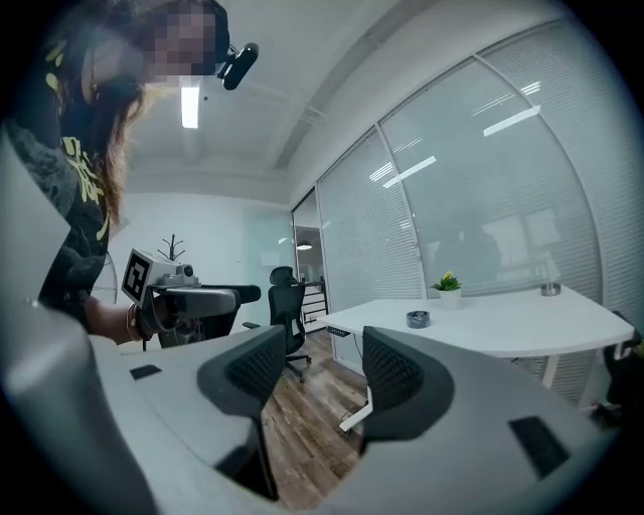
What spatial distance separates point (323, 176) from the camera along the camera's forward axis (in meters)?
1.85

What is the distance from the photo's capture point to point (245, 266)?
2.09 meters

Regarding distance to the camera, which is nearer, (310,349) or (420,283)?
(420,283)

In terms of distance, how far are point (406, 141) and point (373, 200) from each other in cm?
55.3

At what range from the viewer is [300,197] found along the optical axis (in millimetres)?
2346

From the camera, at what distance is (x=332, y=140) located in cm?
165.9

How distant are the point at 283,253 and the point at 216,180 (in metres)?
1.74

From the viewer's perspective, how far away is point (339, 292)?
1578 mm

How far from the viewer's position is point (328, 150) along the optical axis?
1733mm

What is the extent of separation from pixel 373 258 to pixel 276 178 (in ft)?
8.35

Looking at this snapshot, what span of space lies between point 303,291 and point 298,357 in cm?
81.8

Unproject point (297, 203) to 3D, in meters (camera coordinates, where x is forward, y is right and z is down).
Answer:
(2.465, -0.431, -0.859)

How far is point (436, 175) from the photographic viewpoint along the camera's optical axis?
0.79 meters

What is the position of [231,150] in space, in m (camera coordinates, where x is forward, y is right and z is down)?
(2.220, -1.672, -1.919)

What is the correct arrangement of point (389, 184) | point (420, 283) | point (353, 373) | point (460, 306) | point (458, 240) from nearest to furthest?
point (460, 306), point (458, 240), point (420, 283), point (389, 184), point (353, 373)

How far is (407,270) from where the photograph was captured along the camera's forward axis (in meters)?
0.99

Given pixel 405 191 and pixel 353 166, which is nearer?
pixel 405 191

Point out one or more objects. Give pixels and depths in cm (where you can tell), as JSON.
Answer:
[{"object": "tape", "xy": [418, 319], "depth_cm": 46.4}, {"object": "table", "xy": [503, 327]}]
